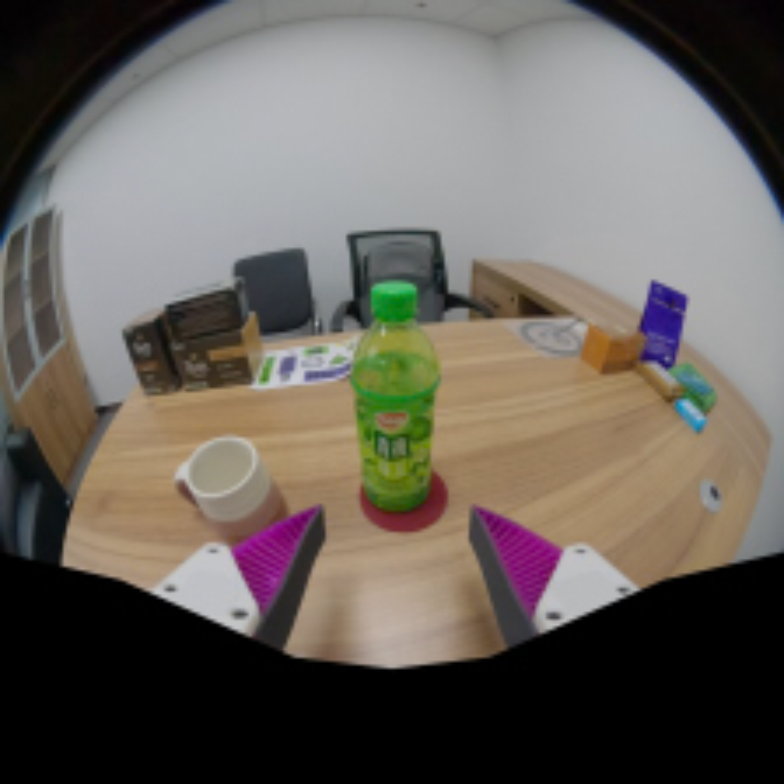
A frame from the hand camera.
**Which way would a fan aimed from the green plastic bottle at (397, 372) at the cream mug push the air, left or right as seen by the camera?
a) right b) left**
b

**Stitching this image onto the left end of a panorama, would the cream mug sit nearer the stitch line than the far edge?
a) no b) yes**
a

